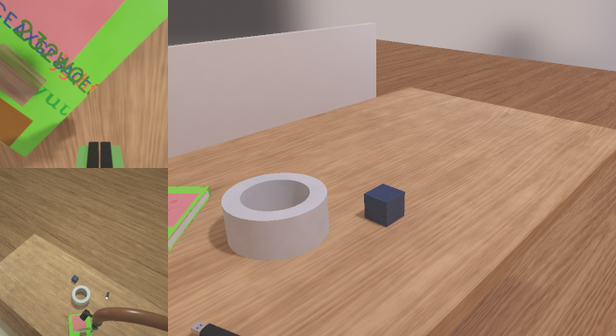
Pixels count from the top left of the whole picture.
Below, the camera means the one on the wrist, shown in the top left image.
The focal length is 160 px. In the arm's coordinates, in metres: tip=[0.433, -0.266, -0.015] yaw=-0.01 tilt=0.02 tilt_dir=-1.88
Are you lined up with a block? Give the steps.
Block: at (9, 73)
Where the gripper would land: (99, 107)
Gap right in the picture ≈ -0.056 m
Gap up in the picture ≈ 0.042 m
Picture right, in the arm's axes = (cos(yaw), sin(yaw)) = (cos(-0.01), sin(-0.01)) = (1.000, -0.010)
Picture up, in the arm's axes = (-sin(yaw), cos(yaw)) = (0.010, 1.000)
Move = gap right * picture right + gap up * picture up = -0.056 * (1.000, -0.010) + 0.042 * (0.010, 1.000) = (-0.056, 0.043) m
Target = tip + move = (0.433, -0.266) + (-0.056, 0.043) = (0.377, -0.223) m
Distance to move = sqrt((-0.056)^2 + 0.043^2) = 0.071 m
Lined up (within 0.02 m)? 0.071 >= 0.02, so no
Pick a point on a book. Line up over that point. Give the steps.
Book: at (48, 42)
Where the gripper would land: (99, 107)
Gap right in the picture ≈ -0.035 m
Gap up in the picture ≈ 0.059 m
Picture right, in the arm's axes = (cos(yaw), sin(yaw)) = (cos(-0.01), sin(-0.01)) = (1.000, -0.010)
Picture up, in the arm's axes = (-sin(yaw), cos(yaw)) = (0.010, 1.000)
Move = gap right * picture right + gap up * picture up = -0.035 * (1.000, -0.010) + 0.059 * (0.010, 1.000) = (-0.034, 0.059) m
Target = tip + move = (0.433, -0.266) + (-0.034, 0.059) = (0.399, -0.207) m
Distance to move = sqrt((-0.034)^2 + 0.059^2) = 0.068 m
Lined up before moving (within 0.02 m)? 0.068 >= 0.02, so no
